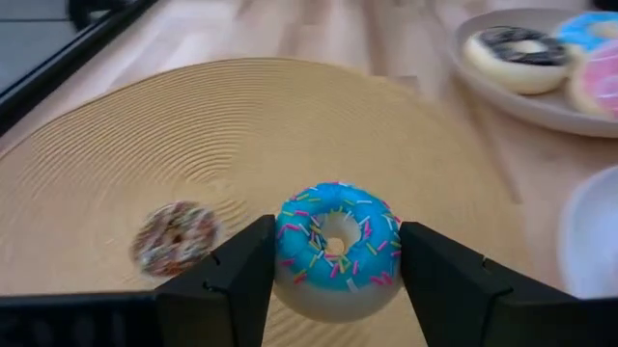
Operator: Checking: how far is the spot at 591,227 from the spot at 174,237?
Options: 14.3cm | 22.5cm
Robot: 22.5cm
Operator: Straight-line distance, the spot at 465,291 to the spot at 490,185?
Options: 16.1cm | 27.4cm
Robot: 16.1cm
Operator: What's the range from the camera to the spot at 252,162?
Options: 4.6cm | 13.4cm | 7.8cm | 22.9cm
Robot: 22.9cm
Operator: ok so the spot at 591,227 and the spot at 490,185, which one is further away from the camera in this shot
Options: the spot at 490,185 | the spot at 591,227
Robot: the spot at 490,185
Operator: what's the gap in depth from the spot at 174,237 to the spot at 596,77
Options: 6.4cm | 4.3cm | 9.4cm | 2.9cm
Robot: 6.4cm
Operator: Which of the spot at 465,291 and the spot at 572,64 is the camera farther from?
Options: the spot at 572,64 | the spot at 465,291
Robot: the spot at 572,64
